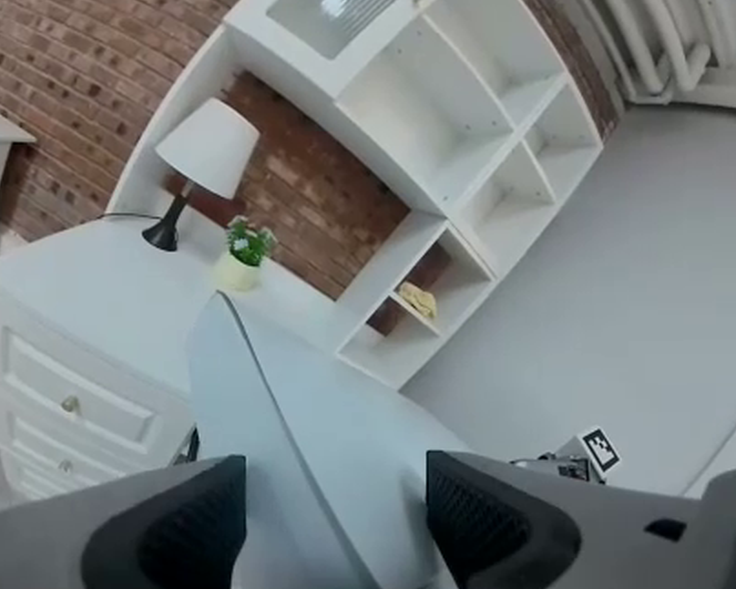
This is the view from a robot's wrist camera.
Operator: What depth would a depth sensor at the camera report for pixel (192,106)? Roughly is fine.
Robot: 54 cm
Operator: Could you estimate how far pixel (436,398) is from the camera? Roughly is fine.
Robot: 114 cm
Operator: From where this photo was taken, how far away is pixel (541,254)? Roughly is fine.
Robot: 113 cm
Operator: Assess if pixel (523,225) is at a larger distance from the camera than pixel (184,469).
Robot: Yes
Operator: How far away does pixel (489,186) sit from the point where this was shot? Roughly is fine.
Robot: 99 cm
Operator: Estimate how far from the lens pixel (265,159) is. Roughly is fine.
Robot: 80 cm
